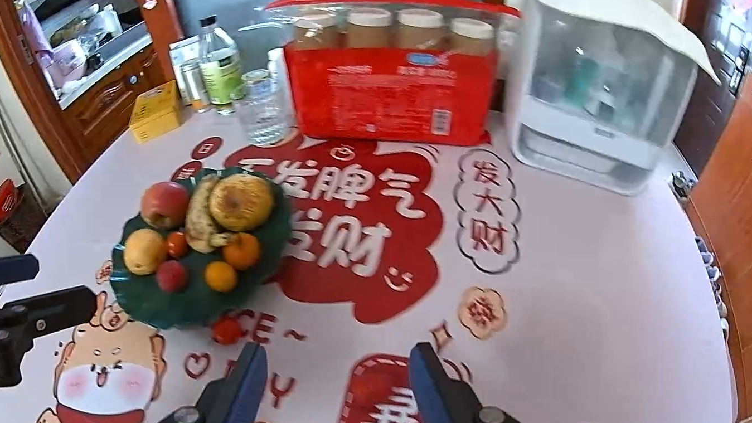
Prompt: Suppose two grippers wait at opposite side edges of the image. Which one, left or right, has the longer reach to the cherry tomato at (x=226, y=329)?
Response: right

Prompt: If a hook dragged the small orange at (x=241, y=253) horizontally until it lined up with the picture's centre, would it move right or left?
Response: right

